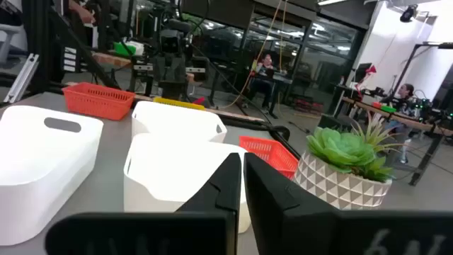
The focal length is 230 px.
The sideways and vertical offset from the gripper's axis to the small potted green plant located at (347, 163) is 15.3 cm to the right and 9.9 cm down.
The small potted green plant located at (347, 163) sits 25.4 cm from the gripper's fingertips.
